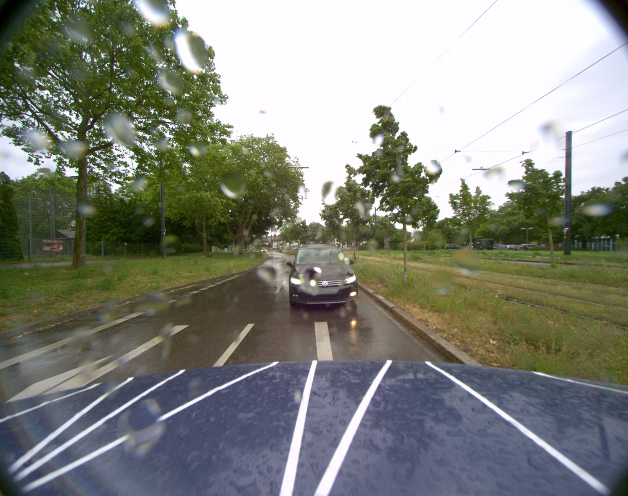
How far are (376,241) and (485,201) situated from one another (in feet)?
135

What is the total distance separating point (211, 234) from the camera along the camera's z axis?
164 feet

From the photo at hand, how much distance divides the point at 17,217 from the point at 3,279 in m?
10.7

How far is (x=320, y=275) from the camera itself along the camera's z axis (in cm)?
560

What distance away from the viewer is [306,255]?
22.3ft

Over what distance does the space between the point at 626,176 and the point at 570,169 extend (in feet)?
53.8

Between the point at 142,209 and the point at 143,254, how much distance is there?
4757mm

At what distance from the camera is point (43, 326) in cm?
488

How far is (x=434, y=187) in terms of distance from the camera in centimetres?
670

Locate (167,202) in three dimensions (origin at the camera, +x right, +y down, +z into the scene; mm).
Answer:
(-12350, -4040, 18467)

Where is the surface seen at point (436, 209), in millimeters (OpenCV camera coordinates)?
(12483, -4230, 22643)

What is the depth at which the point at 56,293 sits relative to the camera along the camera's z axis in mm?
6499

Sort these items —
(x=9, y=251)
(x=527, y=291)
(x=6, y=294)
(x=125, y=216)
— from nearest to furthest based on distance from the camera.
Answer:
(x=6, y=294), (x=527, y=291), (x=9, y=251), (x=125, y=216)

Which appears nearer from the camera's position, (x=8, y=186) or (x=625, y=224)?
(x=8, y=186)

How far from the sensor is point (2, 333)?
14.2ft

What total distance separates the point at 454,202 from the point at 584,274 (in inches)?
387

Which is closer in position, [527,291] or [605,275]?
[527,291]

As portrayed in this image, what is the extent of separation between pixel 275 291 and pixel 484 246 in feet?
147

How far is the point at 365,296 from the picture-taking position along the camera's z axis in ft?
22.9

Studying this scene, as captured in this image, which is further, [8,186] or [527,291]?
[8,186]

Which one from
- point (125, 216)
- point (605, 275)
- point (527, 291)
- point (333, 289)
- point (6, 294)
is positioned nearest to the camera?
point (333, 289)

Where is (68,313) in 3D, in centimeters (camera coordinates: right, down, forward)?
(-635, 161, 567)

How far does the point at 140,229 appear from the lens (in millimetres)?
23225
